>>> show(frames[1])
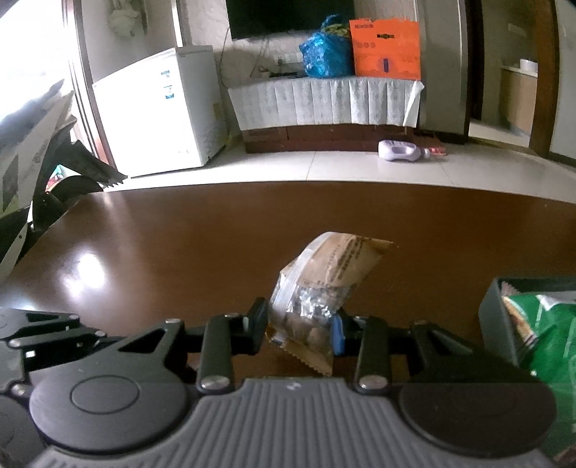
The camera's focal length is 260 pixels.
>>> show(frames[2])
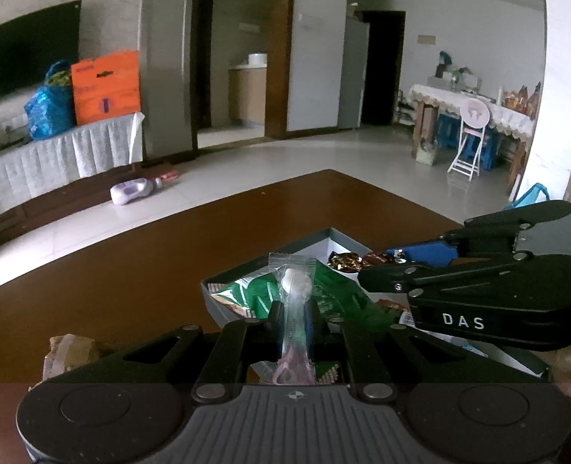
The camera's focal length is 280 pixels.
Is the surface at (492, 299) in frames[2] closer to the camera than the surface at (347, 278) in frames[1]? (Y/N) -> Y
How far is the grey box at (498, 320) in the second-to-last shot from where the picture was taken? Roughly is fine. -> 14 centimeters
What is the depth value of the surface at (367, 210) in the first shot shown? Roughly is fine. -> 30 centimeters
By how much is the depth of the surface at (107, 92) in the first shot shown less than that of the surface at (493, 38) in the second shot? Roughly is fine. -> 100 centimeters
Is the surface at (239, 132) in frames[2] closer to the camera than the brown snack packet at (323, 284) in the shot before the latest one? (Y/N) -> N
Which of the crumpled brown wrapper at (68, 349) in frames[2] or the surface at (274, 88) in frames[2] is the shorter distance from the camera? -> the crumpled brown wrapper at (68, 349) in frames[2]
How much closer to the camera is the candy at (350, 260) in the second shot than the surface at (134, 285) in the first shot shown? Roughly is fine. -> 7 centimeters
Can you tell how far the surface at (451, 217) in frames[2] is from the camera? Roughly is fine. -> 150 centimeters
